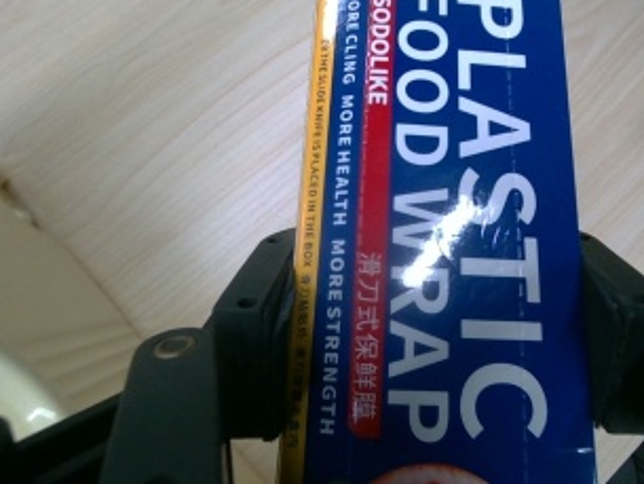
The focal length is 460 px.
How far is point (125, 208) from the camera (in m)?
0.284
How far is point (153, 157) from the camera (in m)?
0.289
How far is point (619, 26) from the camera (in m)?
0.343
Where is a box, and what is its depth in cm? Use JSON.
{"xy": [438, 389], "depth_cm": 7.8}
